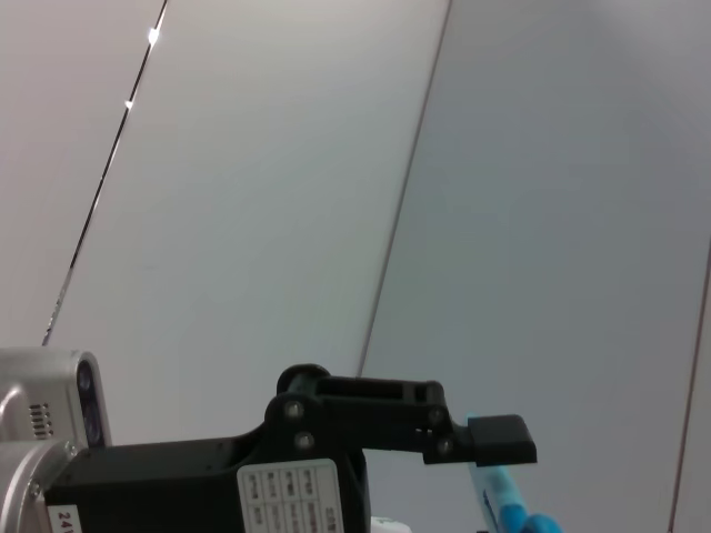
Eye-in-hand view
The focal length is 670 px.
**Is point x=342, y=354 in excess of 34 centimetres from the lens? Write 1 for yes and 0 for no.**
1

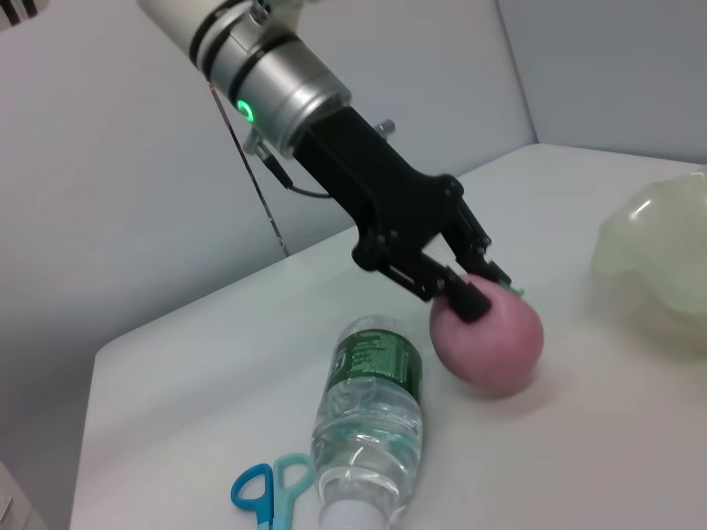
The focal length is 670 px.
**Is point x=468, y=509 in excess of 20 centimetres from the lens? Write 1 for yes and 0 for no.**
1

